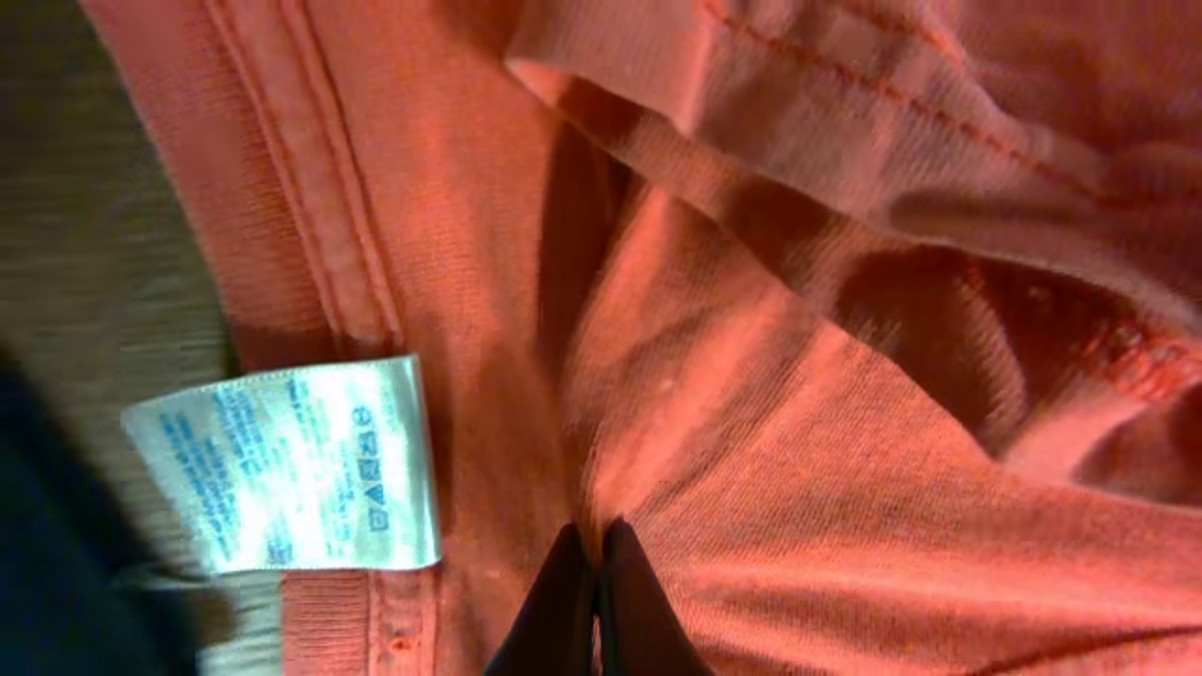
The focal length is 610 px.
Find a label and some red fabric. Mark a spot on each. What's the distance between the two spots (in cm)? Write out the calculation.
Label: at (286, 451), depth ≈ 8.4 cm
Red fabric: at (778, 273), depth ≈ 8.7 cm
Offset across the image ≈ 7.3 cm
Depth offset = 8.7 − 8.4 = 0.3 cm
Straight-line distance = √(offset across the image² + depth offset²) = √(7.3² + 0.3²) = 7.3 cm
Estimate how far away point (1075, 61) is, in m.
0.08
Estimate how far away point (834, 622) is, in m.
0.10
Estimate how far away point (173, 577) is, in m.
0.09
